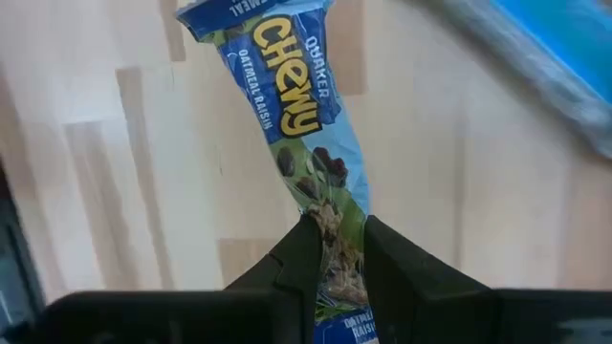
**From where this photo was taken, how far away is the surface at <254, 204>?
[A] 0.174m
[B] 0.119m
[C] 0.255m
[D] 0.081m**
A

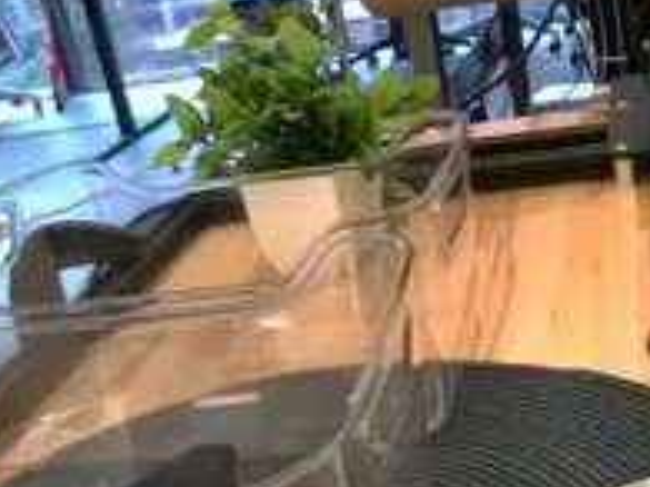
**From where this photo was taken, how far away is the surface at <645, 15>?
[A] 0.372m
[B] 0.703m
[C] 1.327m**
B

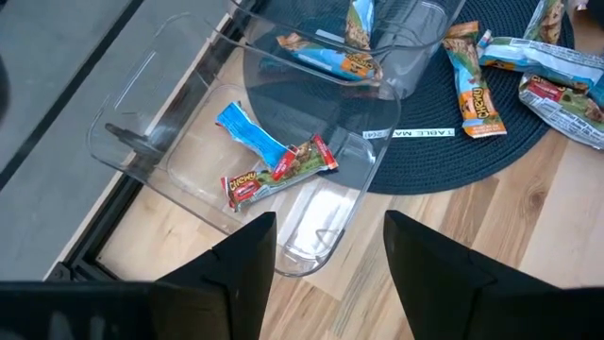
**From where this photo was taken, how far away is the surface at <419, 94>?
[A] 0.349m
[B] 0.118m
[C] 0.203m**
A

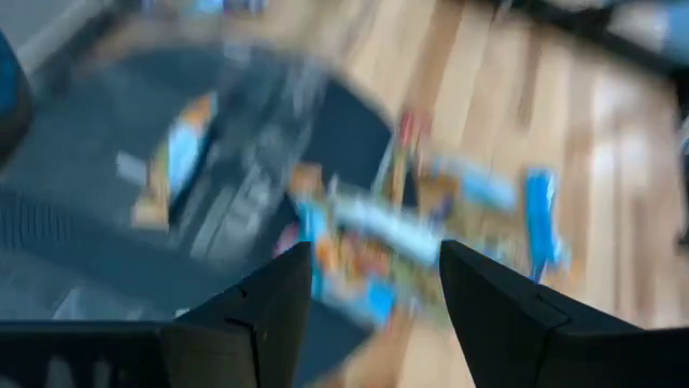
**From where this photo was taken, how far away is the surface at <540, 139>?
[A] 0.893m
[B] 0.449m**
B

